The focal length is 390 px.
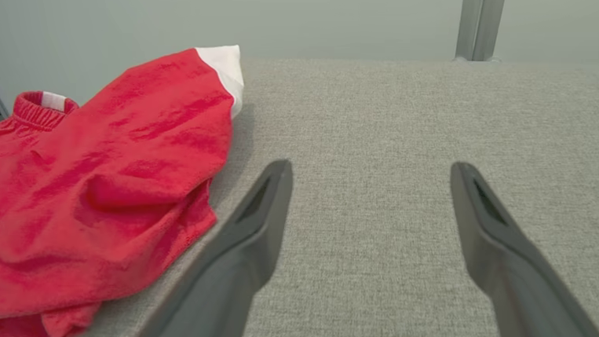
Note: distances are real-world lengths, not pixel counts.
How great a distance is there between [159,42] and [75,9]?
0.158 meters

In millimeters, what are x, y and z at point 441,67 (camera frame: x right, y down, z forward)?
(148, -105, 378)

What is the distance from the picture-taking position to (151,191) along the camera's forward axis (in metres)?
0.217

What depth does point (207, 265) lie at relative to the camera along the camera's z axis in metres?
0.077

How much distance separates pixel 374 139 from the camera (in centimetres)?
28.1

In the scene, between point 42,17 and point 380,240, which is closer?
point 380,240

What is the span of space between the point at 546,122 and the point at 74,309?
321 millimetres

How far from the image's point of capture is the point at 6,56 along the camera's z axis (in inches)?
33.44

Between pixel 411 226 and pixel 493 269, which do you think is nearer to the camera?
pixel 493 269

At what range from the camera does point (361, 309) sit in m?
0.184

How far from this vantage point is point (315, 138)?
29.2 cm

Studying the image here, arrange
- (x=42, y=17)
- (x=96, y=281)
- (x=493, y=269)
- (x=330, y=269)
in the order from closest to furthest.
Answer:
(x=493, y=269) → (x=96, y=281) → (x=330, y=269) → (x=42, y=17)

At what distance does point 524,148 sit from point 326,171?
0.470ft

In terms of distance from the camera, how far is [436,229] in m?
0.211

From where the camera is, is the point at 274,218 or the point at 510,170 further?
the point at 510,170

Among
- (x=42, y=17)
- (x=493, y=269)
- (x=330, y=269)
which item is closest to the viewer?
(x=493, y=269)

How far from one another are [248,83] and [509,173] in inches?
10.08

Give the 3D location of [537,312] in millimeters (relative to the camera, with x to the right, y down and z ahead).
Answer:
(40, 25, 60)

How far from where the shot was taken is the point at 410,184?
0.239 meters

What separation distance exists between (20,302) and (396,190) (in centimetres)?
19.2

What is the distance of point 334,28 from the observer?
70.3 centimetres

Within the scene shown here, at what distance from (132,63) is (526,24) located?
0.772 m

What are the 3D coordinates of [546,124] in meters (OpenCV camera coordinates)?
(0.194, -0.034, 0.273)
